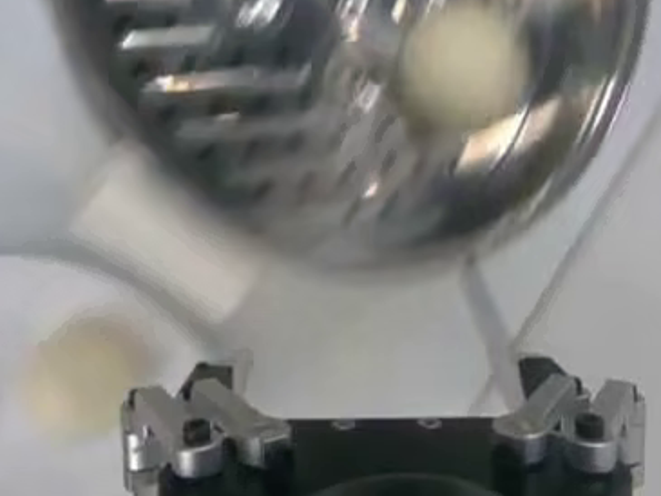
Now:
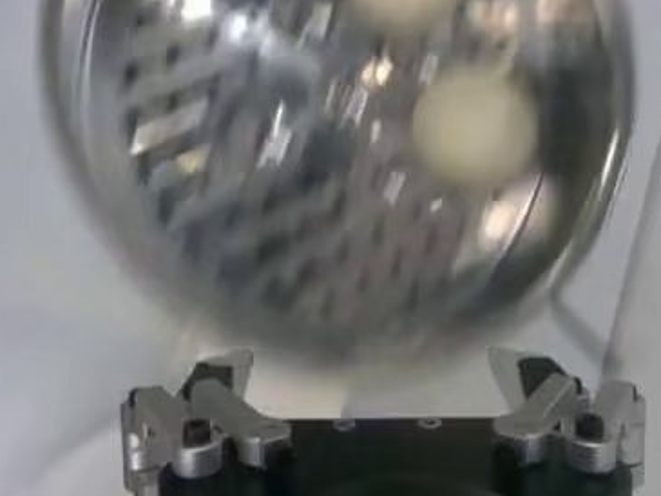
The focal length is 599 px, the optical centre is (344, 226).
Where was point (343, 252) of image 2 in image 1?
[297, 147]
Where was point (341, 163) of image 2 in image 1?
[323, 56]
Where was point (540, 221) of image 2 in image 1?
[502, 178]
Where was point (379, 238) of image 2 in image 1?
[338, 146]
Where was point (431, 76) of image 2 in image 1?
[443, 0]
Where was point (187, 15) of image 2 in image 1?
out of view
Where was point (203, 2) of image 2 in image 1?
out of view
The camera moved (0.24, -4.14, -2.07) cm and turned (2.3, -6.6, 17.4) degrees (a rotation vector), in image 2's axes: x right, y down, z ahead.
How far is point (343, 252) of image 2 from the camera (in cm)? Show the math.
Match in image 1: (297, 147)
Lens distortion: small
With the camera's turn undone = (297, 147) rotated by (-2.3, 6.6, -17.4) degrees = (347, 178)
Shift in y = 178 - 252 = -74 px
Pixels from centre = 178 - 226 = -48 px
Depth = (focal length * move down - pixels from centre * move ahead) / shift = (599 * (-4.14) - (-48) * (-2.07)) / (-74) = (-2479.86 - 99.36) / (-74) = -2579.22 / (-74) = 34.9 cm
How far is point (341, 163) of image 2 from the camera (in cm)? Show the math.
Match in image 1: (323, 56)
Lens distortion: small
With the camera's turn undone = (323, 56) rotated by (-2.3, 6.6, -17.4) degrees = (345, 85)
Shift in y = 85 - 163 = -78 px
Pixels from centre = 85 - 226 = -141 px
Depth = (focal length * move down - pixels from centre * move ahead) / shift = (599 * (-4.14) - (-141) * (-2.07)) / (-78) = (-2479.86 - 291.87) / (-78) = -2771.73 / (-78) = 35.5 cm
